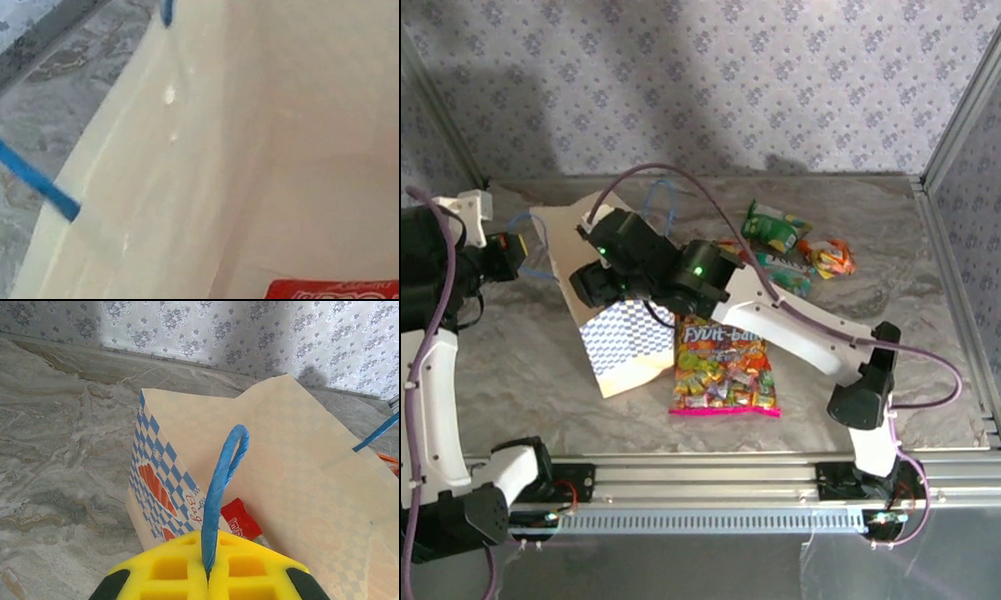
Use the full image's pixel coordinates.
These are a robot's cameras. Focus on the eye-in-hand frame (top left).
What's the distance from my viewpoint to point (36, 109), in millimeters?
528 mm.
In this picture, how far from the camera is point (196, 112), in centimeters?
29.3 cm.
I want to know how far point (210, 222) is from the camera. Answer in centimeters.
35.9 cm.
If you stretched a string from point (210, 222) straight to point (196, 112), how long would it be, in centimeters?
9.4 cm.
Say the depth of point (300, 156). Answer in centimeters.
44.6 cm.
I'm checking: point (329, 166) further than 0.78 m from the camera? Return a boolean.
False
